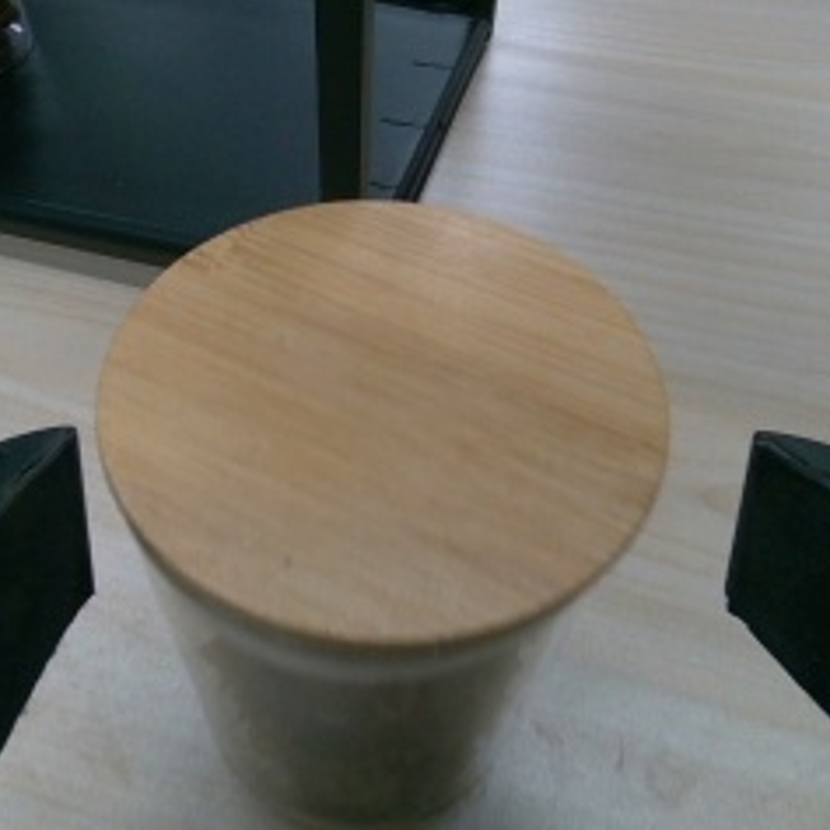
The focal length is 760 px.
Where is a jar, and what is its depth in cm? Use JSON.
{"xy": [383, 425], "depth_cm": 8.7}
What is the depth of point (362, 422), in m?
0.087
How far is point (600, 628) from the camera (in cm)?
16.2
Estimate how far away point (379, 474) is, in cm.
8.3
